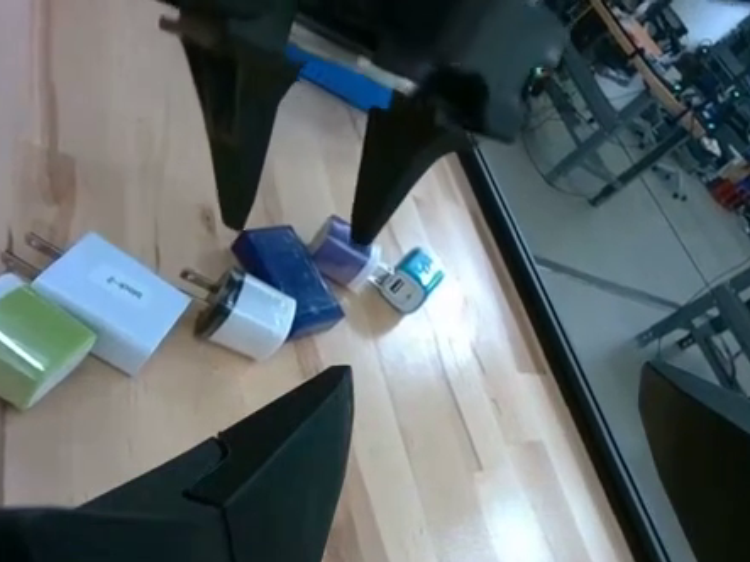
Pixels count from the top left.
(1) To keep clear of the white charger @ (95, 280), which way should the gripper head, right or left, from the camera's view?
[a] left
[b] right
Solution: b
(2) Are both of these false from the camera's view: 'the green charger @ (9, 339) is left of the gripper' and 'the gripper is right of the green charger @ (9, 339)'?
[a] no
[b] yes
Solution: a
